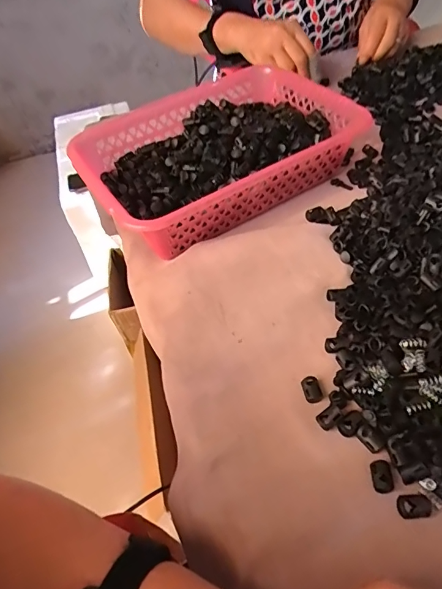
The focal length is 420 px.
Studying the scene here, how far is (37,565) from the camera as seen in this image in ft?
0.821

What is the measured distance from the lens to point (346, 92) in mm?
650

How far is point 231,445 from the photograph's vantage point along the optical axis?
323mm

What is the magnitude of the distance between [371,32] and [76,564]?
2.670 feet

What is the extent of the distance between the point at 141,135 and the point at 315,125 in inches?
8.55

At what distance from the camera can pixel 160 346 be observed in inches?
15.48

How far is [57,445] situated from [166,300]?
781 mm

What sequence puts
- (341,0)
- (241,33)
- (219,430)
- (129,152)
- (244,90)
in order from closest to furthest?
(219,430) < (129,152) < (244,90) < (241,33) < (341,0)

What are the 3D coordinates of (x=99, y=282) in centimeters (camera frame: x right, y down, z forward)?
(-32.0, -3.1, 111.9)

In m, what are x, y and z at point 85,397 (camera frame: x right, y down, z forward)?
(-0.331, 0.251, 1.038)

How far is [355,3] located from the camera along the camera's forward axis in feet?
2.795

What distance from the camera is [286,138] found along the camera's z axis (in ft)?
1.590

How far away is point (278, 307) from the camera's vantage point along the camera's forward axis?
397mm

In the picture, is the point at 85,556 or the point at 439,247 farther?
the point at 439,247

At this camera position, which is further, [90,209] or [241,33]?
[90,209]

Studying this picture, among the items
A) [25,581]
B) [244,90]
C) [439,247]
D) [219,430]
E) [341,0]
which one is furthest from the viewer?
[341,0]

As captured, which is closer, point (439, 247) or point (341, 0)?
point (439, 247)

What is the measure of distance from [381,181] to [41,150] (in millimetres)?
1234

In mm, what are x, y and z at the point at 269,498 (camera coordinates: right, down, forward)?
(33, 140, 291)

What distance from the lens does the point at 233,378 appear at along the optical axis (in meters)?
0.364

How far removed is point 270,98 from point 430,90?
0.806 ft

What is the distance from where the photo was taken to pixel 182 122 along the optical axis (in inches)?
21.67

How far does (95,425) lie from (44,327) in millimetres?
323
